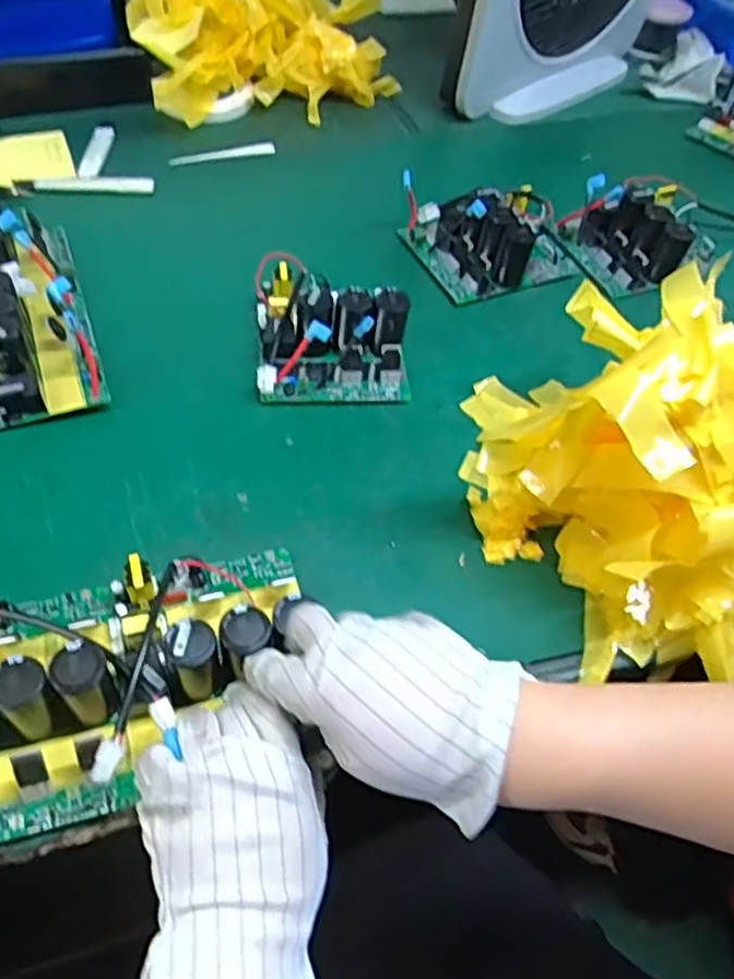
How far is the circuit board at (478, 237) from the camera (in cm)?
68.3
